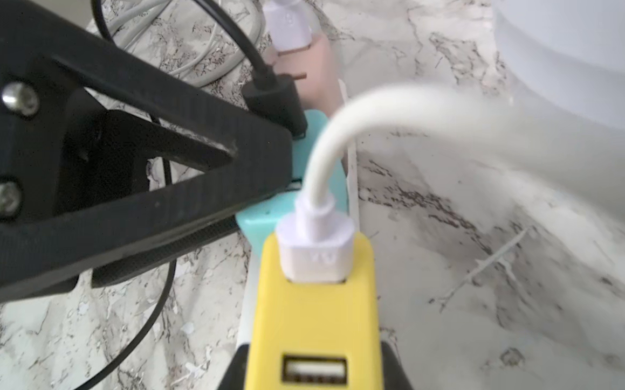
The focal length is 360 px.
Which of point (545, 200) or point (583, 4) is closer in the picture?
point (583, 4)

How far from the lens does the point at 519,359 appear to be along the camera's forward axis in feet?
0.431

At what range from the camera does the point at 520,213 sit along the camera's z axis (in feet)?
0.503

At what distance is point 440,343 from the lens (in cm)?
14.2

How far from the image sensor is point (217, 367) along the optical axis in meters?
0.167

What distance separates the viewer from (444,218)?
6.41 inches

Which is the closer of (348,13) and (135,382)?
(135,382)

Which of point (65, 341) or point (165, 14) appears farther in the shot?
point (165, 14)

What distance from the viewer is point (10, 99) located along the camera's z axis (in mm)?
75

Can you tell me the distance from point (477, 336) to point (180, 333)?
0.133 m

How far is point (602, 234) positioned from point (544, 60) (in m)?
0.070

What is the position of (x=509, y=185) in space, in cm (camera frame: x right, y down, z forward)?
(8.5, -0.5, 16.0)

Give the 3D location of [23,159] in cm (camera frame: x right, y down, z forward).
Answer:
(-6.3, -0.8, 7.7)

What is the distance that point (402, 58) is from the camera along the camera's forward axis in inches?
8.59

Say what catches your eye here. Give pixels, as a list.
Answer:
- yellow charger (313, 331)

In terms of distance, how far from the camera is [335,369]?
69mm

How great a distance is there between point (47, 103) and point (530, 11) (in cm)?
13.0
